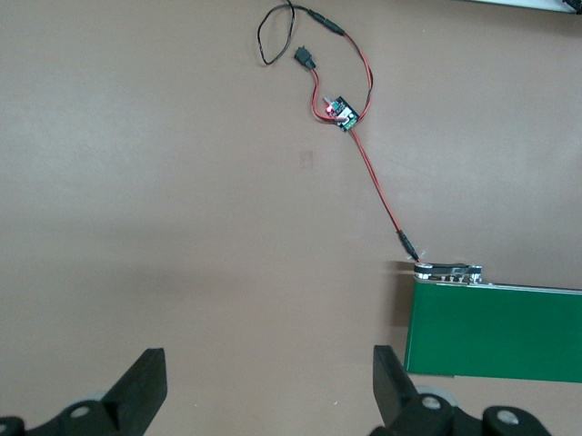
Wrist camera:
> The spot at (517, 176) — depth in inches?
Around 23.8 inches.
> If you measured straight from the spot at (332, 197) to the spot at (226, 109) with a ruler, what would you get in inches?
roughly 8.9 inches
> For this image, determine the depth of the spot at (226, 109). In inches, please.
22.7 inches from the camera.
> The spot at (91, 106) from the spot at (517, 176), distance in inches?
Around 28.6 inches.
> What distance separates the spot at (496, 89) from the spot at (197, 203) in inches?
I get 21.1 inches.
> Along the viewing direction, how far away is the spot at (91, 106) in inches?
The camera is 22.3 inches from the spot at (91, 106).
